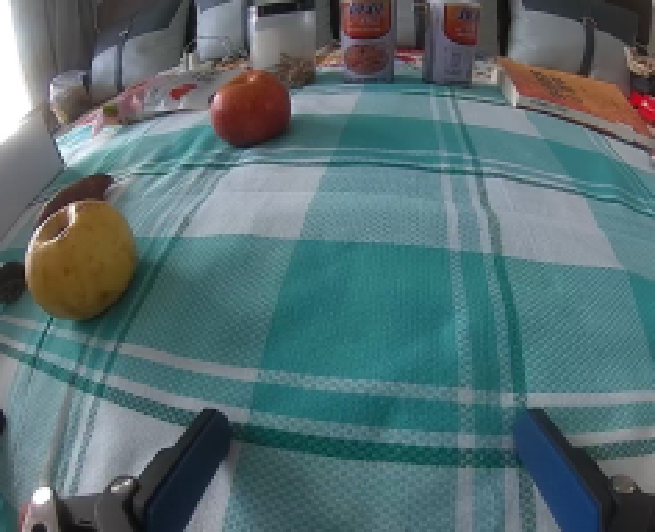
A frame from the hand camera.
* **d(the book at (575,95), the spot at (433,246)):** 360 mm.
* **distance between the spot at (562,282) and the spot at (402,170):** 119 mm.
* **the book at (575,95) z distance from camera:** 299 mm.
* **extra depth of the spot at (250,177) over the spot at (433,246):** 63 mm.
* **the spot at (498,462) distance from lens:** 85 mm.
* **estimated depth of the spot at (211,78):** 414 mm.
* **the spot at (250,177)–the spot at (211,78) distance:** 314 mm.
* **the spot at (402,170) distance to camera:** 208 mm.
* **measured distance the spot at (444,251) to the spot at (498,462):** 99 mm.
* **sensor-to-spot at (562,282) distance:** 134 mm.
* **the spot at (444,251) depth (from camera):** 154 mm.
